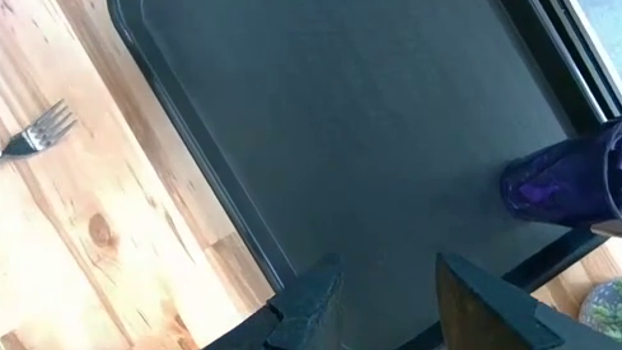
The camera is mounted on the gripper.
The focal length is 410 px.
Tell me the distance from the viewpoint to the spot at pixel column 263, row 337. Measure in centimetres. 6.1 cm.
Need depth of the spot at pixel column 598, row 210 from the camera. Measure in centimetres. 24.5 cm.
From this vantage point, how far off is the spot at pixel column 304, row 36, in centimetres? 40.1 cm.
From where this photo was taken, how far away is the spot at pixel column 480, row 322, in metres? 0.074 m.
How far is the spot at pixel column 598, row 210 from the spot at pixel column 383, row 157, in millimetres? 190 mm.
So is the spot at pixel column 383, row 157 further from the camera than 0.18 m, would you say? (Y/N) Y.
